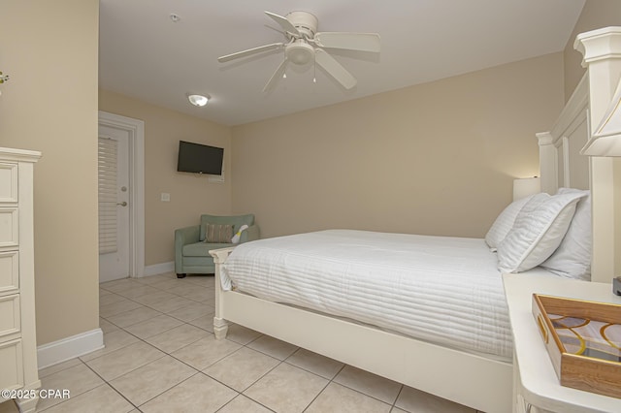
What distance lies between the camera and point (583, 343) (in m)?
0.52

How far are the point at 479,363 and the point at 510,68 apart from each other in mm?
2891

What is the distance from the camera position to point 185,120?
14.2 feet

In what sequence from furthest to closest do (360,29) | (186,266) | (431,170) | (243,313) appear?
(186,266), (431,170), (360,29), (243,313)

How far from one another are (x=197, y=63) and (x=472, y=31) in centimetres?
251

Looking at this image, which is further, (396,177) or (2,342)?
(396,177)

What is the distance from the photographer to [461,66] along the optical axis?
9.23 ft

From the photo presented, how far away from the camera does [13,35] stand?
160 centimetres

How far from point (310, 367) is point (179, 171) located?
3.55m

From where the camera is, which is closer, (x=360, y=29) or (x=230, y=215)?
(x=360, y=29)

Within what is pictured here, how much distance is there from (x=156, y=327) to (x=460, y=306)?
229 centimetres

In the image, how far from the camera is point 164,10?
203 centimetres

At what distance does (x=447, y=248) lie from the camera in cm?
185

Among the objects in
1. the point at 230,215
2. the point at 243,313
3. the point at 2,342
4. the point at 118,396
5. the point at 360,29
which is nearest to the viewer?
the point at 2,342

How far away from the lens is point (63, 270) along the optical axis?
5.85 ft

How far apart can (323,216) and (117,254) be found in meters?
2.85

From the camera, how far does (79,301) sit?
184 cm

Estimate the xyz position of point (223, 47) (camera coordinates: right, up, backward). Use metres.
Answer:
(-0.79, 1.45, -2.52)

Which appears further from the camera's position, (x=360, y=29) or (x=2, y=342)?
(x=360, y=29)

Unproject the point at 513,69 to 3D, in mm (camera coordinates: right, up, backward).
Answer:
(2008, 1357, -2734)

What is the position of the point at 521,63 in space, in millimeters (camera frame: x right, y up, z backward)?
(2058, 1396, -2699)

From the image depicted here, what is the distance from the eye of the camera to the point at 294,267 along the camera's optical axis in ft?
5.34

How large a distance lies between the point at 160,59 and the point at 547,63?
12.1 feet
